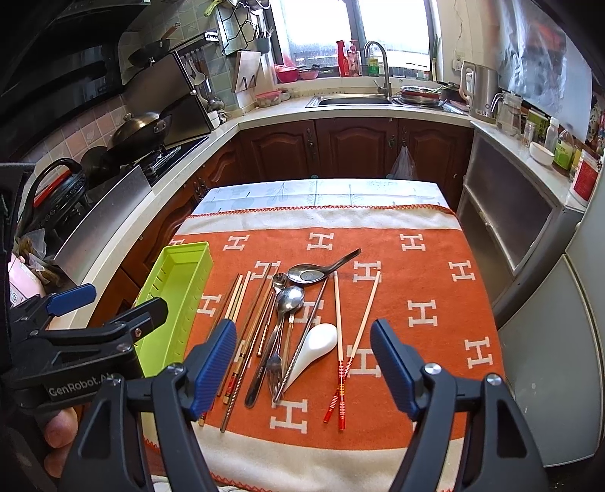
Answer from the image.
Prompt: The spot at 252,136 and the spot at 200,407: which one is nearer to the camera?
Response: I'd say the spot at 200,407.

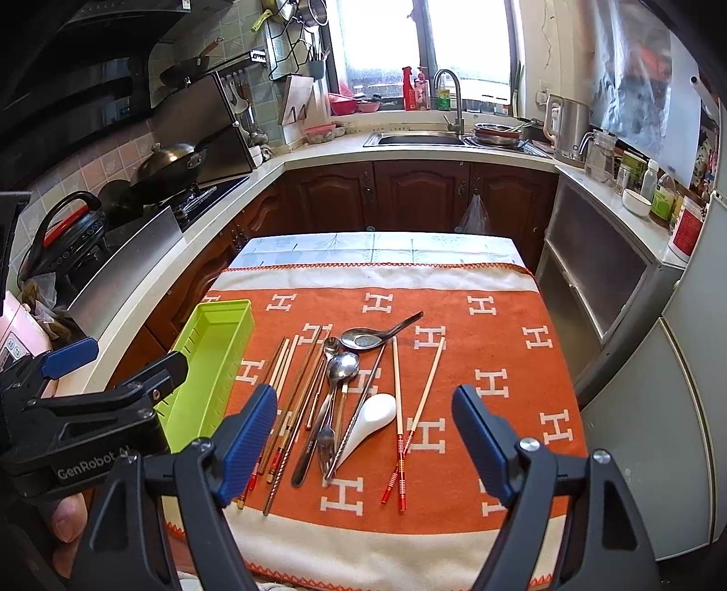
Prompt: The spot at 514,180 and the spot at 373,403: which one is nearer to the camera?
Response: I'd say the spot at 373,403.

